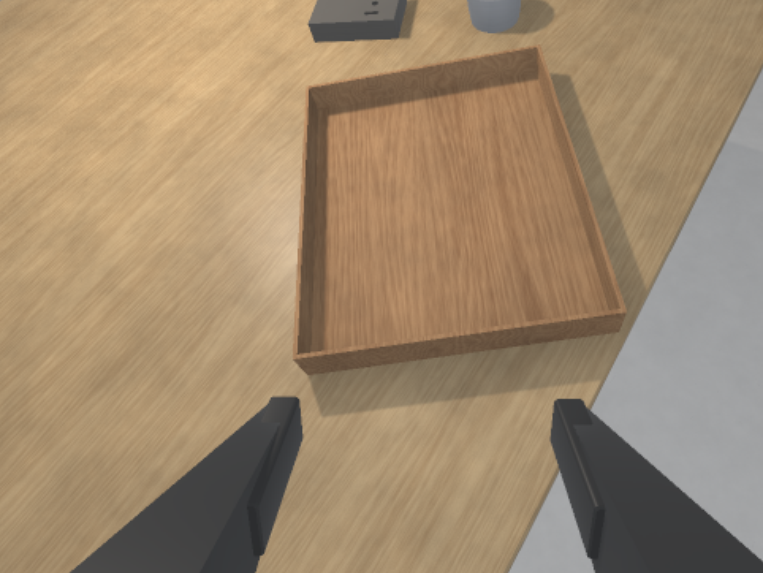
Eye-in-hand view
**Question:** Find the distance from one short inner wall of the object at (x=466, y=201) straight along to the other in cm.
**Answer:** 29.7 cm

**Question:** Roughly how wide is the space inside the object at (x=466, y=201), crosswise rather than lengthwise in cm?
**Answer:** 23.7 cm

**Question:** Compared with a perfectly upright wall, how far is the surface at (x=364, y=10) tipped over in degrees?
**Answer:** 89 deg

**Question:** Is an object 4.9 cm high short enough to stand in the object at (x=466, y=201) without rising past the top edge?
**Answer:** No

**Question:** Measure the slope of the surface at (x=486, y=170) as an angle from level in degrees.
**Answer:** 0 deg

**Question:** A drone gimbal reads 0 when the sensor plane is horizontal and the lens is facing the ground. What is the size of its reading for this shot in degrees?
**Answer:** 32 deg

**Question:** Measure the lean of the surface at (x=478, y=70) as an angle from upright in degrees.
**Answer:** 0 deg

